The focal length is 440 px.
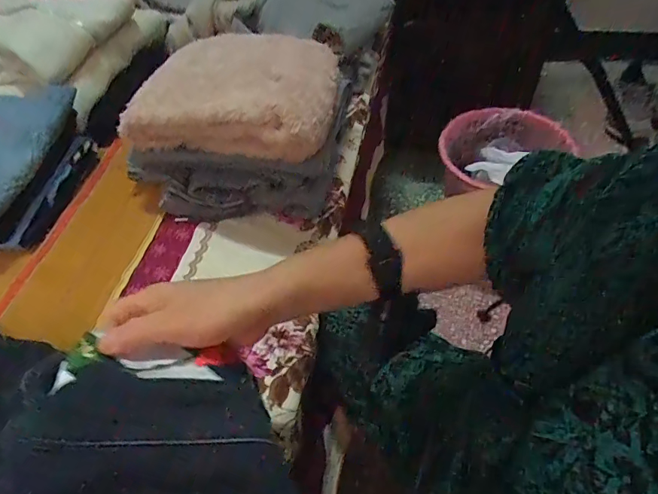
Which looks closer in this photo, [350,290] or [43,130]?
[350,290]

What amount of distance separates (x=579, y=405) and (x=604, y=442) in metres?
0.035

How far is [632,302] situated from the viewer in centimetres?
26.8

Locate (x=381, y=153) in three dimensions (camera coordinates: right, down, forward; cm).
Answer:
(13.0, -23.1, 110.6)

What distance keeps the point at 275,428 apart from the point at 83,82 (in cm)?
62.5

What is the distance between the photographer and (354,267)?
0.346 metres

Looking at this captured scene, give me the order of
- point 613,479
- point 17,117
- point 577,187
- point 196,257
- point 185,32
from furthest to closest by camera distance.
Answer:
point 185,32
point 17,117
point 196,257
point 577,187
point 613,479

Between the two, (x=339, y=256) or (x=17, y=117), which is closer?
(x=339, y=256)

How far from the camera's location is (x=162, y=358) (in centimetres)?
32.3

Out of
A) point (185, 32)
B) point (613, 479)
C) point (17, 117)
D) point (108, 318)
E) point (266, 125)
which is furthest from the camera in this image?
point (185, 32)

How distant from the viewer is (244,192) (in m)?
0.610

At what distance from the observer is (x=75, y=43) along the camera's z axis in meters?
0.676

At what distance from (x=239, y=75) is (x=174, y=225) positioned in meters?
0.222

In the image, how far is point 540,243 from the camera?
13.06 inches

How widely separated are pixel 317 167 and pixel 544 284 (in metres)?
0.331

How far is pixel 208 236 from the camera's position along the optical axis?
0.601 m

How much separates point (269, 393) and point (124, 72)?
0.603m

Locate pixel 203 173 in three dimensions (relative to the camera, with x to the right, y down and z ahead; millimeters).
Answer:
(-171, -100, 607)

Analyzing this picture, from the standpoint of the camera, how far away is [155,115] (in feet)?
1.872

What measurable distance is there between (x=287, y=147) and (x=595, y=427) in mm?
403

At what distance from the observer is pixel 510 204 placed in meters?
0.340

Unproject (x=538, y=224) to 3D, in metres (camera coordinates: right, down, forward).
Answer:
(0.154, -0.017, 0.327)

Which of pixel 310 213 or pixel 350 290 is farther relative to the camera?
pixel 310 213
